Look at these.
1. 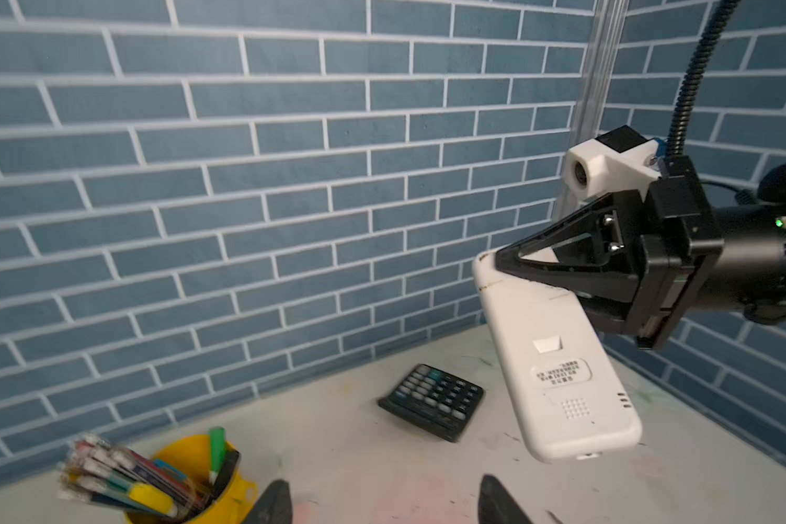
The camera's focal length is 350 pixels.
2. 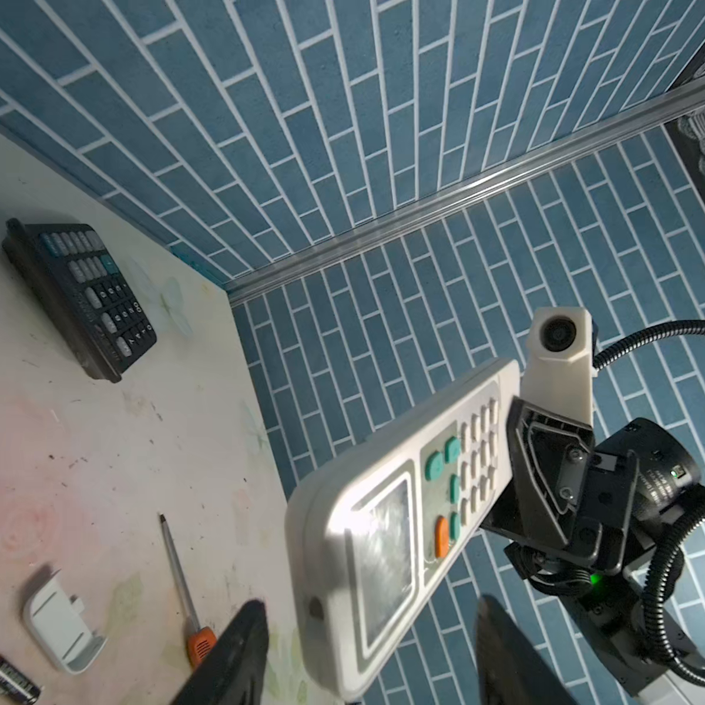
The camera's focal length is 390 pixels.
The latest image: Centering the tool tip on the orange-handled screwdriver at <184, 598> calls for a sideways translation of 16 centimetres to the left.
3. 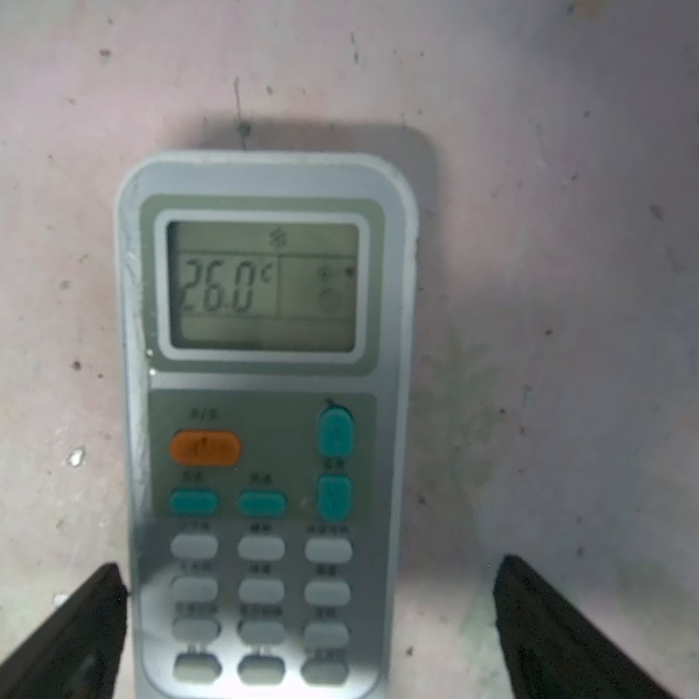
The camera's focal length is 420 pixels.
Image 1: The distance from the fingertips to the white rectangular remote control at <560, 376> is 14 centimetres.
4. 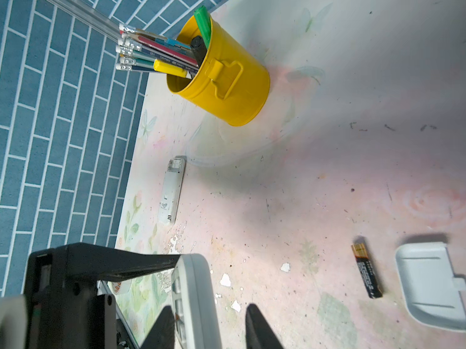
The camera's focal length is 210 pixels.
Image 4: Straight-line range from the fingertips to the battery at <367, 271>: 17 centimetres.
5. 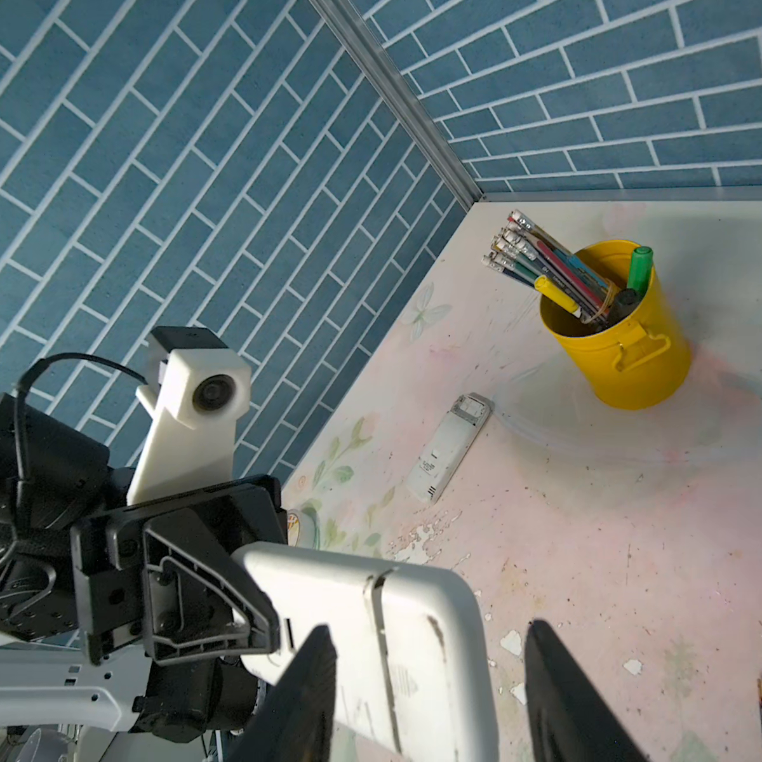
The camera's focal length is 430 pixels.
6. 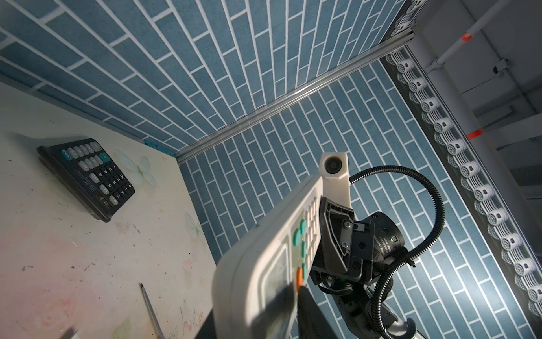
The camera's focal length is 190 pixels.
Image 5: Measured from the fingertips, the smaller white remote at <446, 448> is 43 centimetres away.
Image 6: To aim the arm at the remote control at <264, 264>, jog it 0 centimetres to the right and 4 centimetres up.
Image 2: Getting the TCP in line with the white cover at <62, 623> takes 19 centimetres to the left and 15 centimetres down.
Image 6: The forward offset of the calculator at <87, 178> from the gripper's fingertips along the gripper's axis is 22 centimetres.
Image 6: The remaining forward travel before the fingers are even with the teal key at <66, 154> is 22 centimetres.
